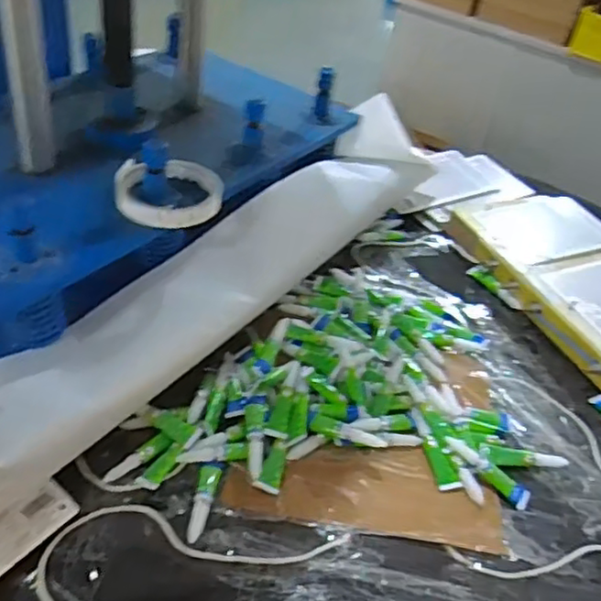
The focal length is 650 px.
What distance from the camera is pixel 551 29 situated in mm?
2233

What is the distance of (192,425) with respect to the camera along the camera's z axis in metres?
0.552

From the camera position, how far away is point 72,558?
469 mm

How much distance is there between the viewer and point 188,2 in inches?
25.27

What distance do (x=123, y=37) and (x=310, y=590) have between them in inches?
19.58

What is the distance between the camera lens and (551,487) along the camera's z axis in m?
0.579

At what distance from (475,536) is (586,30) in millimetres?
2141

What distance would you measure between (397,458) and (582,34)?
2097 mm

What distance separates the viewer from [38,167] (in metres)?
0.572

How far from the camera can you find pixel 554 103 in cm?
231.5

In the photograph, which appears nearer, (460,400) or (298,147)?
(460,400)

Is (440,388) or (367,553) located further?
(440,388)

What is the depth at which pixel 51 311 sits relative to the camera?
19.45 inches

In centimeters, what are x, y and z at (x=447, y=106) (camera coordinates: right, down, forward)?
(57.0, -75.2, 250.4)

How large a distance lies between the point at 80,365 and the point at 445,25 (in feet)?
7.641

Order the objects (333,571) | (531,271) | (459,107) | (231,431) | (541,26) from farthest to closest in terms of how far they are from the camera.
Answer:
1. (459,107)
2. (541,26)
3. (531,271)
4. (231,431)
5. (333,571)

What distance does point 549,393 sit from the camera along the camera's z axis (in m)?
0.657

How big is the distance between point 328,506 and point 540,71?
2194mm

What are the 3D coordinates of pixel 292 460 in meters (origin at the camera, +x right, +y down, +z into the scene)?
(-0.007, 0.134, 0.549)

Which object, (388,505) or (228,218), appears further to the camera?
(228,218)

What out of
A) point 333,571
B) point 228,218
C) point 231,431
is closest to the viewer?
point 333,571

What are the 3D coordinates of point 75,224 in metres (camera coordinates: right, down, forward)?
(-0.185, -0.063, 0.532)

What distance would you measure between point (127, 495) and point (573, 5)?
7.492ft
